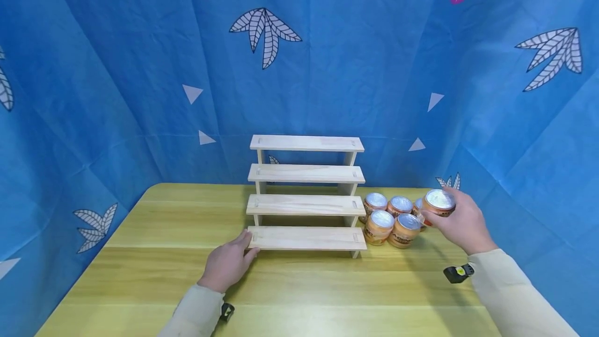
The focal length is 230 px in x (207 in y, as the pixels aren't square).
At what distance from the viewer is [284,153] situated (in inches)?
28.27

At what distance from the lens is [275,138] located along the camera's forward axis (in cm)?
62.7

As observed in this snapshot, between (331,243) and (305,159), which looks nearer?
(331,243)

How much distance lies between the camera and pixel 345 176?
591 millimetres

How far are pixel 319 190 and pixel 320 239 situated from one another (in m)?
0.23

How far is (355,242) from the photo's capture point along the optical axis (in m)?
0.56

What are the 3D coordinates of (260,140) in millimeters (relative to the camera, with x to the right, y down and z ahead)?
(-100, -83, 607)

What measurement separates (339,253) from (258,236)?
215mm

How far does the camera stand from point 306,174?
0.59 metres

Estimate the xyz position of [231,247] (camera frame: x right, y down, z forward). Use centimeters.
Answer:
(-14.0, 18.6, 48.1)

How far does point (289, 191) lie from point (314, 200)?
0.18 m

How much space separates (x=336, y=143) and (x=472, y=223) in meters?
0.35

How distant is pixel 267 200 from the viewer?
588 millimetres

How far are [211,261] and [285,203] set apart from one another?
21.9 centimetres

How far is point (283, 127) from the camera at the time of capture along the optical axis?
2.113 ft

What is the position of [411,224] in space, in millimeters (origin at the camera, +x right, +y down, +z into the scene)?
(289, 157, 577)

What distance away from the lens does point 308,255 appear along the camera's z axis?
1.902 ft

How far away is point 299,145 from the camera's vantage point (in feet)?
1.97

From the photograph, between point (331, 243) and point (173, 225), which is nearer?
point (331, 243)

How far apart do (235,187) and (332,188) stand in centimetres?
32.7
